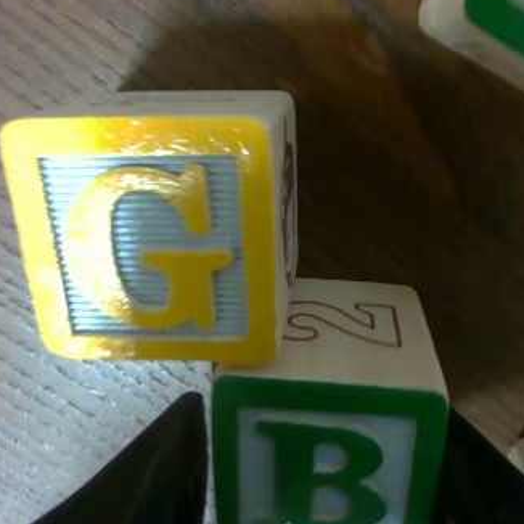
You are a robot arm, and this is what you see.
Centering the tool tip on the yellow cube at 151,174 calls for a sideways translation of 0.6 inches left.
